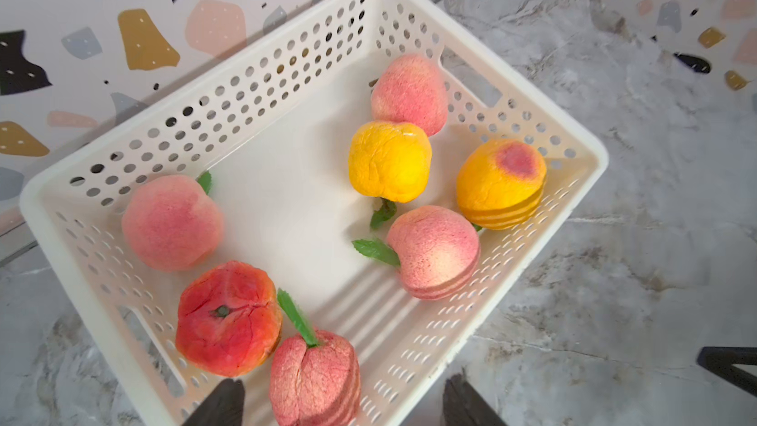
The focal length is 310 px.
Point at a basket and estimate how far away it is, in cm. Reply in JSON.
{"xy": [262, 123], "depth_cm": 30.4}
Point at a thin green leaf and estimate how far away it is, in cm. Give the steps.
Position in the image: (292, 312)
Endpoints: (278, 290), (316, 346)
Span in pixels = √((316 − 278)² + (346 − 290)²) = 68 px
Real span ≈ 4.4 cm
Distance from the camera = focal length × real span / span in pixels = 310 × 4.4 / 68 = 20.1 cm
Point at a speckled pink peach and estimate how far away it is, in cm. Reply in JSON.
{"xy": [172, 219], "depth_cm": 20.8}
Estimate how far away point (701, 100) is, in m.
0.37
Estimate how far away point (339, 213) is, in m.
0.29
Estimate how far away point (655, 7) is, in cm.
41.6
